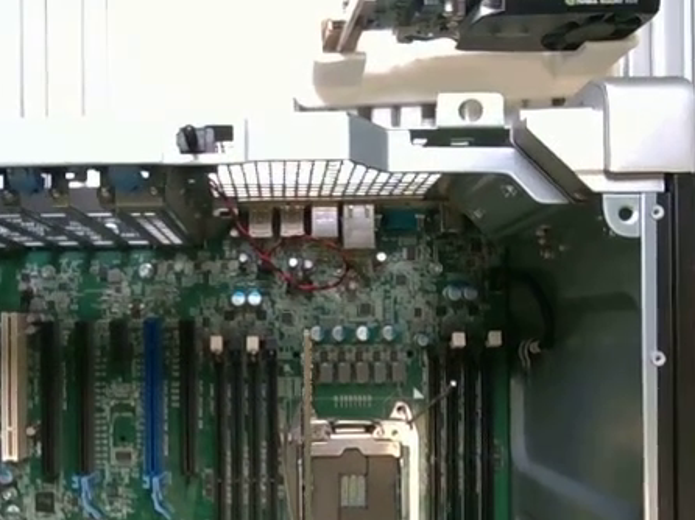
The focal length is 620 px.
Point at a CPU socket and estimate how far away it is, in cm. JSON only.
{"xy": [363, 461], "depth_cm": 35.8}
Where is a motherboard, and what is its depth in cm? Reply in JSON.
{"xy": [183, 414], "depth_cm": 36.2}
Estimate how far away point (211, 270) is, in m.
0.365
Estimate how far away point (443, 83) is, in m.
0.372
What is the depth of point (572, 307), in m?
0.280
